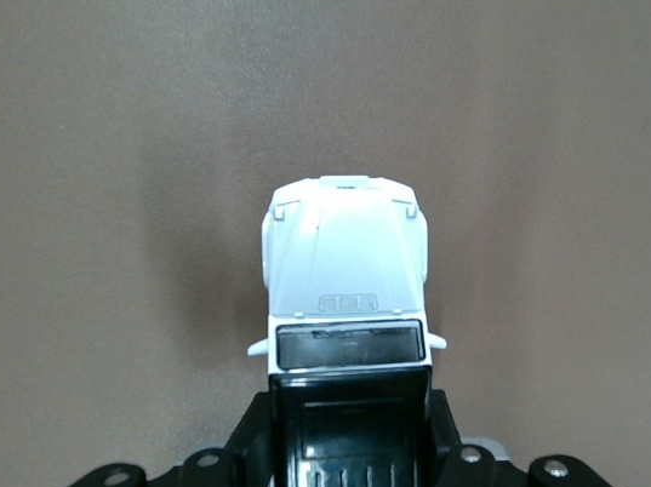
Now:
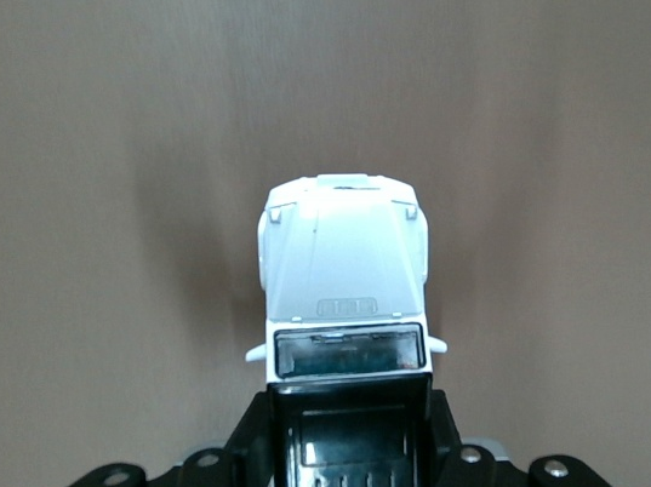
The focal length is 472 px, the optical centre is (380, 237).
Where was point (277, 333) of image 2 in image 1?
moved
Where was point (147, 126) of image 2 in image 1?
[172, 438]
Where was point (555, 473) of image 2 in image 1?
on the gripper
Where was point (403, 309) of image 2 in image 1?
moved
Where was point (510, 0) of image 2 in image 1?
[506, 314]
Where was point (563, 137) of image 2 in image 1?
[549, 427]
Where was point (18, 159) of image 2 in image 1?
[50, 473]
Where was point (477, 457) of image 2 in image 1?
on the gripper
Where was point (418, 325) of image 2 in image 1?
moved
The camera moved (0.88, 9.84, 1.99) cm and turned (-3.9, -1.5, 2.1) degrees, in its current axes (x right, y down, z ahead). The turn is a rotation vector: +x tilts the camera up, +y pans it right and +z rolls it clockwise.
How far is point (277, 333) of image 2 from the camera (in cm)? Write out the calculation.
In image 1: it moved, so can't triangulate
Depth by eye ~ 12.5 cm
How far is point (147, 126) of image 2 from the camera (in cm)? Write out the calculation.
In image 1: (172, 438)
Lens distortion: small
With the camera's turn undone = (172, 438) rotated by (3.9, 1.5, -2.1) degrees = (198, 406)
Disparity in y = 406 - 126 = 280 px
Pixels from centre = 406 - 237 = 169 px
Depth = (focal length * move down - pixels from centre * move ahead) / disparity = (472 * 9.84 - 169 * 1.99) / 280 = (4644.48 - 336.31) / 280 = 4308.17 / 280 = 15.4 cm
